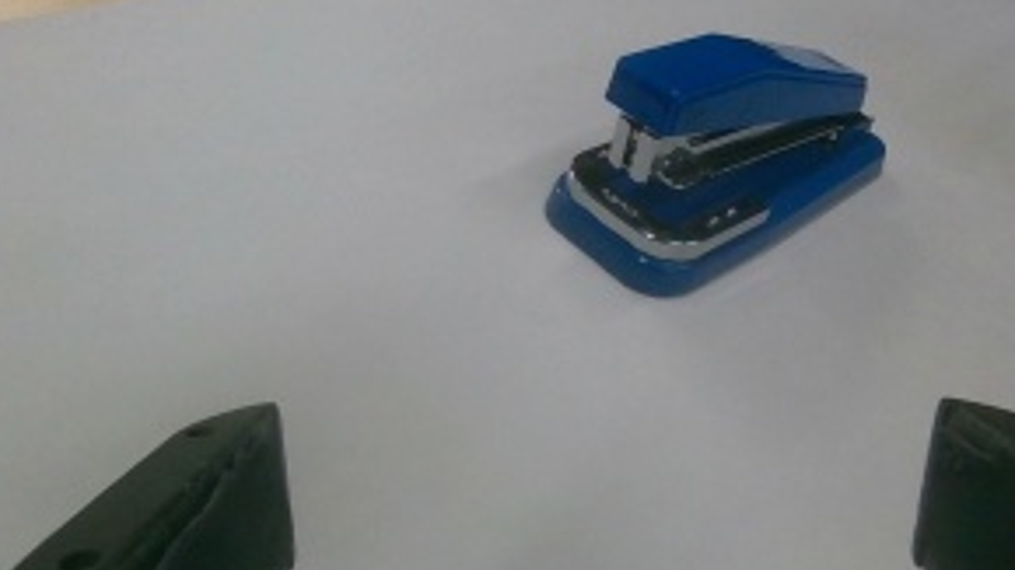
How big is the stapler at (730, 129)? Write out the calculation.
Real size ≈ 10.4 cm
Opposite edges: (567, 234), (835, 63)
Size in the image = √((835 − 567)² + (234 − 63)²) = 318 px
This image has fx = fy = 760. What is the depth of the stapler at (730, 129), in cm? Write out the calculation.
Depth = focal length × real size ÷ size in the image = 760 × 10.4 ÷ 318 = 24.9 cm
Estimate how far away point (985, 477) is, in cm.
8.1
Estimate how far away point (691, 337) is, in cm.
21.6
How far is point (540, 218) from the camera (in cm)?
24.3
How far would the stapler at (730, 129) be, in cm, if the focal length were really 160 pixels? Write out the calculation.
Depth = focal length × real size ÷ size in the image = 160 × 10.4 ÷ 318 = 5.2 cm
